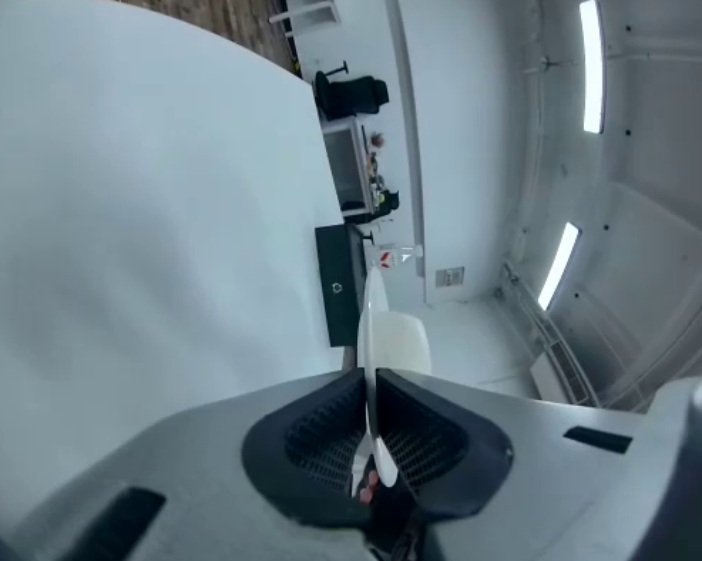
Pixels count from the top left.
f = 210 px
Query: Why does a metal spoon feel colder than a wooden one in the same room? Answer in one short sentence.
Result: Metal conducts heat away from your hand faster than wood does.
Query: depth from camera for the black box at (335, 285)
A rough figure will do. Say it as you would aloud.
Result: Forty centimetres
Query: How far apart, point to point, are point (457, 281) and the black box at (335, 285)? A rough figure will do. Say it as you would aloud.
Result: Three hundred ninety-one centimetres
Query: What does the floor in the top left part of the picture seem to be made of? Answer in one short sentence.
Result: It seems to be made of brown wood or a wood-look material.
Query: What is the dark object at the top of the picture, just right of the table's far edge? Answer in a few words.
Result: A black office chair
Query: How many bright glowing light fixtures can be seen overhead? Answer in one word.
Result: Two
